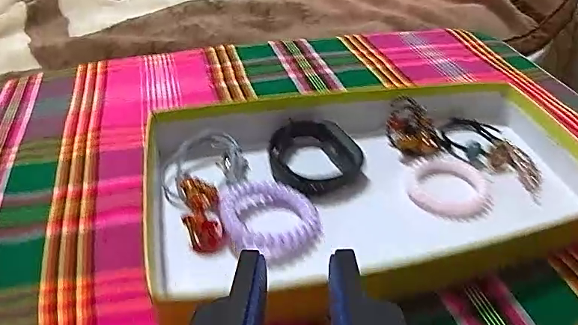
Poking the plaid cloth at [17, 263] so it moves toward the image's vertical centre line: left or right side?
a. right b. left
b. left
Scanning sideways across the image, starting from which edge, left or right, would the plaid cloth at [17, 263] turn up later?
a. right b. left
a. right
